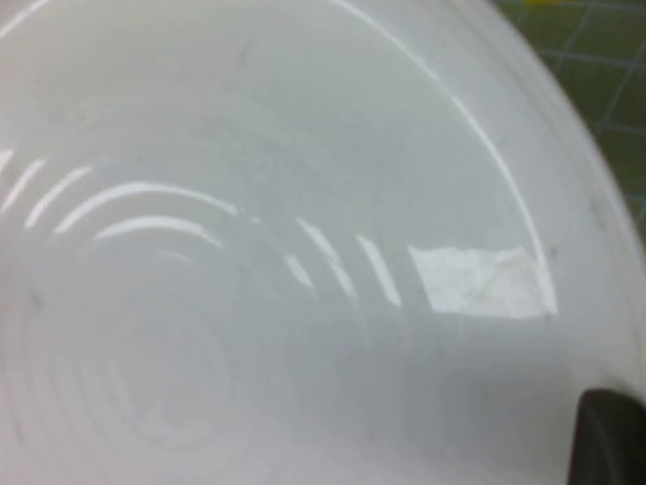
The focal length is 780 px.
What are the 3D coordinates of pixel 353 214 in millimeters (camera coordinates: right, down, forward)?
(6, -5, 149)

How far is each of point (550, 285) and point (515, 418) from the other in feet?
0.08

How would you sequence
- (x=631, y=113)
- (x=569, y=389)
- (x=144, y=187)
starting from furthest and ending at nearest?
1. (x=631, y=113)
2. (x=144, y=187)
3. (x=569, y=389)

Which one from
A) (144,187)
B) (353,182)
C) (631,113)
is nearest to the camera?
(353,182)

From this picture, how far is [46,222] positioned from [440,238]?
9.8 cm

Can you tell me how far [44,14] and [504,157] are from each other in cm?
10.9

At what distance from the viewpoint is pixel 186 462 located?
170mm

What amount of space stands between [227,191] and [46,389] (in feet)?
0.23

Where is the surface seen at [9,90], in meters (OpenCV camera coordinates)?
(-0.074, -0.036, 0.185)

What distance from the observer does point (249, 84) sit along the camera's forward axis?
0.16 m

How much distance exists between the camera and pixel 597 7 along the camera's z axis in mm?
466

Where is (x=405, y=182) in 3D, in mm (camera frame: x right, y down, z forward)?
(15, -11, 142)

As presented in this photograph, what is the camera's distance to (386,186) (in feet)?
0.47

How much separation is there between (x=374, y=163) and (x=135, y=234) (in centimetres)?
6.1

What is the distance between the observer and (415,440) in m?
0.14

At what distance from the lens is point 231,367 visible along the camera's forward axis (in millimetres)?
164

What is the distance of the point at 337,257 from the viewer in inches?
5.96

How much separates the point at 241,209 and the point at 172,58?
35mm

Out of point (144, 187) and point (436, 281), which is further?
point (144, 187)

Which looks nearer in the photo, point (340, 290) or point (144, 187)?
point (340, 290)

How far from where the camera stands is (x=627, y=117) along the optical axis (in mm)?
431

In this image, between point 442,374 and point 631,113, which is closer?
point 442,374

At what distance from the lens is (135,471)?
6.98 inches
